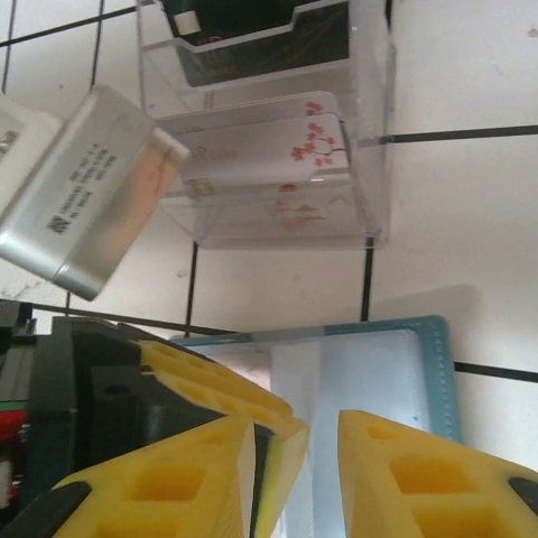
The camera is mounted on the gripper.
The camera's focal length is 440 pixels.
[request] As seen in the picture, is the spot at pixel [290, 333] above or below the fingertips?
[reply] Above.
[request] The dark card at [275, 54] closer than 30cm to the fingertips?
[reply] Yes.
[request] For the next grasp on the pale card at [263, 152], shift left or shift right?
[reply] Left.
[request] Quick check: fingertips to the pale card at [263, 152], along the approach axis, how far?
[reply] Around 12.5cm.
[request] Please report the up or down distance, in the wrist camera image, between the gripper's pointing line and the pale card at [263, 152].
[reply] 3.4cm up.
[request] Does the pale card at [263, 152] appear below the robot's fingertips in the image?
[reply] No.
